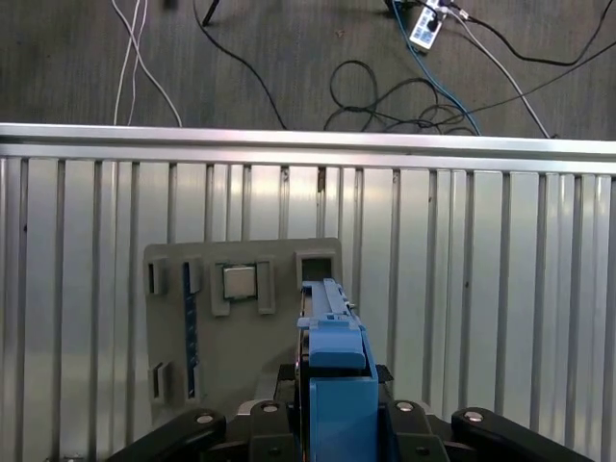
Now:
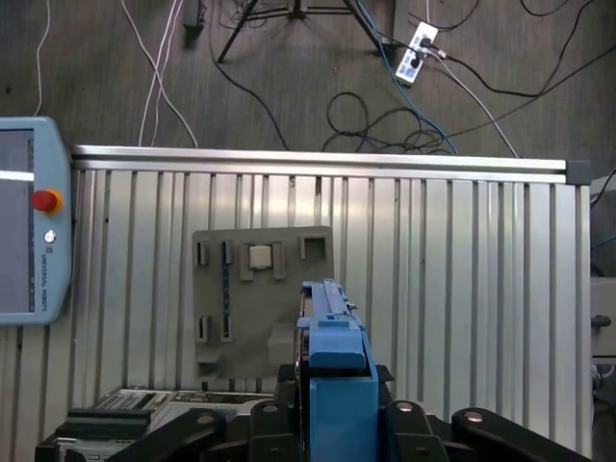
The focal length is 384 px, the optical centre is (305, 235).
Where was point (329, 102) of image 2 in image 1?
[333, 72]
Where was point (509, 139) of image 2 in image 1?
[539, 115]
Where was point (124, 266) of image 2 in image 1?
[51, 293]
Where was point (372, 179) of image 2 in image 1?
[397, 170]
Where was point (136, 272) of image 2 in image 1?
[67, 302]
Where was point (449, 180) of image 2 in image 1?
[506, 172]
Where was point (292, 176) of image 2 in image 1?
[284, 166]
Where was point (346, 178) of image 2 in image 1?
[360, 169]
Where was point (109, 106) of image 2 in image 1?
[78, 76]
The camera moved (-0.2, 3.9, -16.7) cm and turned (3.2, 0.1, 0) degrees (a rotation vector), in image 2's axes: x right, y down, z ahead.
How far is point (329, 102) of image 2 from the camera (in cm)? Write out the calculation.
Same point in image 1: (333, 72)
Lens distortion: small
Without the rotation = (333, 72) rotated by (-3.2, -0.1, 0) degrees = (332, 97)
Parallax in y = 97 - 102 = -5 px, too small to triangulate
Depth ≈ 144.6 cm
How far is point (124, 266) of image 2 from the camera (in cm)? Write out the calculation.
Same point in image 1: (51, 293)
Lens distortion: small
Without the rotation = (51, 293) rotated by (-3.2, -0.1, 0) degrees = (47, 315)
Parallax in x = 47 - 124 = -77 px
Pixels from centre = 47 - 305 = -258 px
Depth = (focal length · move right - pixels from centre · move ahead) / parallax = (384 · (-0.2) - (-258) · (-16.7)) / (-77) = (-76.8 - 4308.6) / (-77) = -4385.4 / (-77) = 57.0 cm
